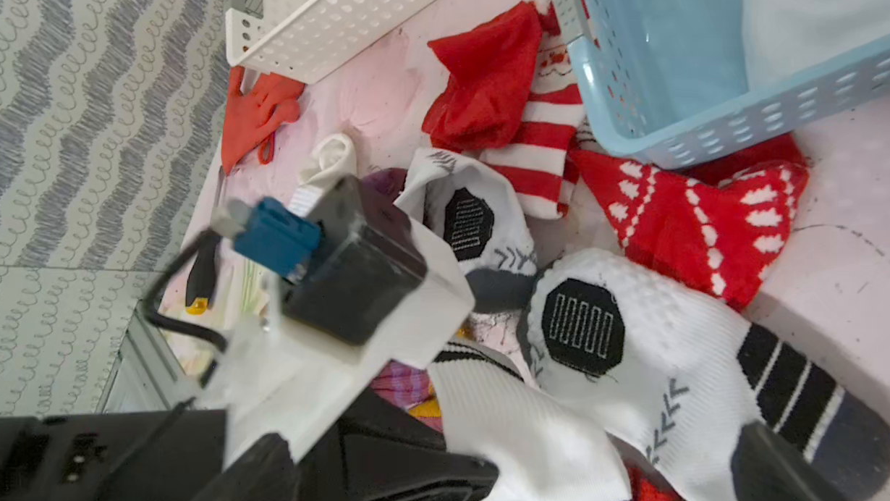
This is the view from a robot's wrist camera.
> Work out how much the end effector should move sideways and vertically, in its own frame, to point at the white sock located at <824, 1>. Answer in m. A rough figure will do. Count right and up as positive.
[+0.16, +0.05]
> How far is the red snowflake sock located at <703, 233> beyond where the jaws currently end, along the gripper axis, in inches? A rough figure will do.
6
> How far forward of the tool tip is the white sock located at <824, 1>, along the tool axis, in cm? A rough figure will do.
19
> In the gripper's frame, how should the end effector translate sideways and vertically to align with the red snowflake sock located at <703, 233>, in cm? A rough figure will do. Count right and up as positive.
[+10, -5]
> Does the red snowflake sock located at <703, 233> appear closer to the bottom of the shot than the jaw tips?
no
